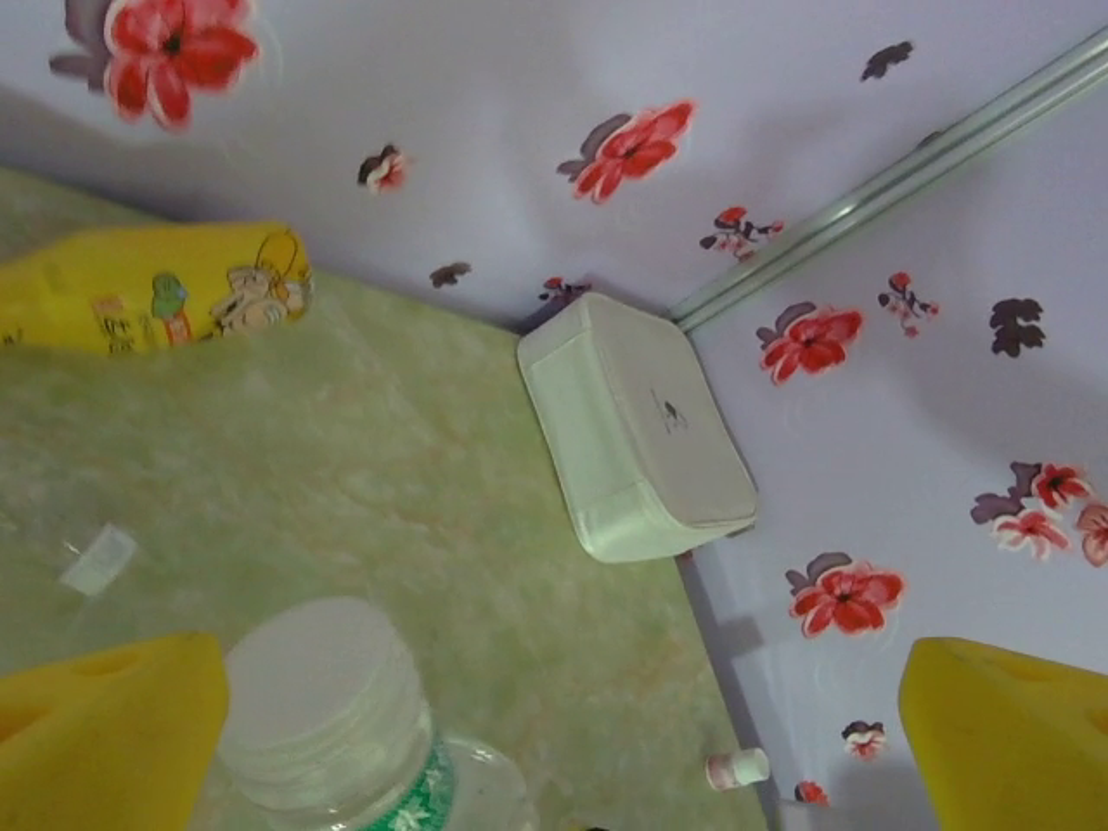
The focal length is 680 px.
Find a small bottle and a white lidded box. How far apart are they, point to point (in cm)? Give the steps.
Small bottle: at (736, 767), depth ≈ 59.9 cm
White lidded box: at (632, 425), depth ≈ 62.4 cm
Offset in the image plane ≈ 31.7 cm
Depth offset = 62.4 - 59.9 = 2.5 cm
Distance = √(offset in the image plane² + depth offset²) = √(31.7² + 2.5²) = 31.8 cm
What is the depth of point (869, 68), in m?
0.56
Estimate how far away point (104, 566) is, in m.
0.30
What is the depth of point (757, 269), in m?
0.78
